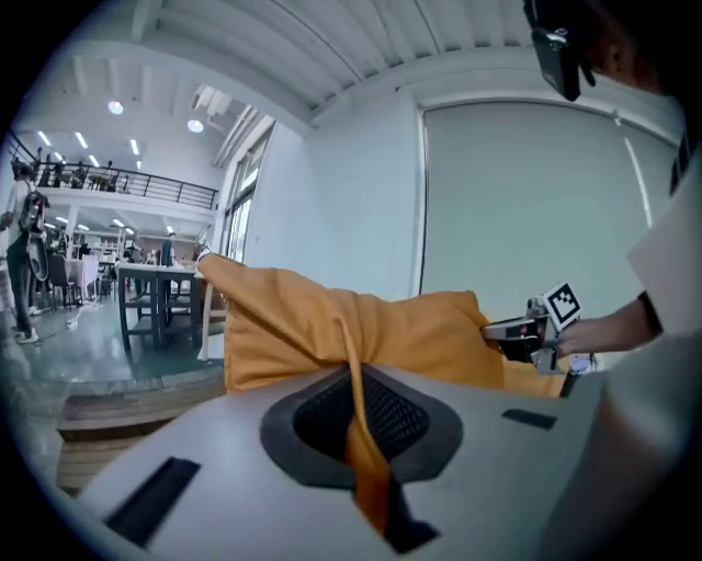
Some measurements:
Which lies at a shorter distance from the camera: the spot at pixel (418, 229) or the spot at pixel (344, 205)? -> The spot at pixel (418, 229) is in front.
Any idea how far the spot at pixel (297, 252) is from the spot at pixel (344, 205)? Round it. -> Around 0.6 meters, point to point.
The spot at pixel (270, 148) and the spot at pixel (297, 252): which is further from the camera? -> The farther one is the spot at pixel (270, 148).
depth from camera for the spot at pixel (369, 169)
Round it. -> It's 1.0 meters away.
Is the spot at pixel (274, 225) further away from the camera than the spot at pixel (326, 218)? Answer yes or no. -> Yes
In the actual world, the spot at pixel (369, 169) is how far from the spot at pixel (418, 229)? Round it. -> Around 0.6 meters.
